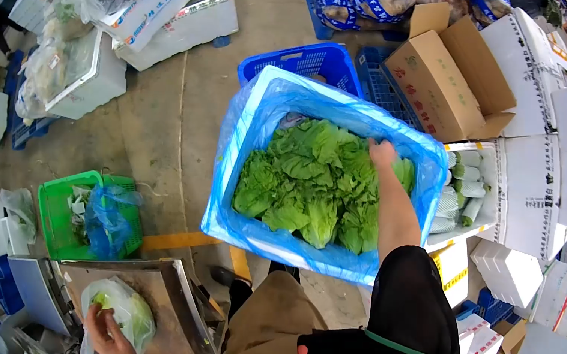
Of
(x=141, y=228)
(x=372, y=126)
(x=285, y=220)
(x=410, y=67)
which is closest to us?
(x=372, y=126)

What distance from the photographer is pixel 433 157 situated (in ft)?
1.932

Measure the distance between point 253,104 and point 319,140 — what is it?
225 millimetres

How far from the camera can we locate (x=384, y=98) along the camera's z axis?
109.9 centimetres

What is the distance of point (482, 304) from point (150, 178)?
2.827 metres

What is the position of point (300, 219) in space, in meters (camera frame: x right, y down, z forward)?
(0.049, 0.125, 0.662)

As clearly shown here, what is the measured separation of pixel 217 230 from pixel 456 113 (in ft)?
3.375

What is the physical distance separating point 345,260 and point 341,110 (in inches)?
16.25

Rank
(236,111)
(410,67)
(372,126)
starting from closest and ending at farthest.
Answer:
(236,111)
(372,126)
(410,67)

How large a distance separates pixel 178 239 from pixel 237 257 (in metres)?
0.355

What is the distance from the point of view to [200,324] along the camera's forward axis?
71.3 centimetres

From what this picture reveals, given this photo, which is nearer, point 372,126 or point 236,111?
point 236,111

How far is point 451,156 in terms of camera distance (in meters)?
0.860

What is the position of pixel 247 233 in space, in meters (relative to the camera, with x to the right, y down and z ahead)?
(-0.090, 0.139, 0.555)

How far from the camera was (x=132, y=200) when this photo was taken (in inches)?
36.14

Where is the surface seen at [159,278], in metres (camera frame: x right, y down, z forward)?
(-0.389, 0.307, 0.589)

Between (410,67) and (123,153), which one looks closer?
(410,67)

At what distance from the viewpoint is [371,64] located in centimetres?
109.6

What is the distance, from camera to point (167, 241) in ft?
3.871

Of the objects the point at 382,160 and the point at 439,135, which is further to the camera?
the point at 439,135

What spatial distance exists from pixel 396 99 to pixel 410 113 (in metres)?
0.110

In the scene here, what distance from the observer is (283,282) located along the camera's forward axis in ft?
2.136

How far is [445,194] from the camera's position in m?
0.864
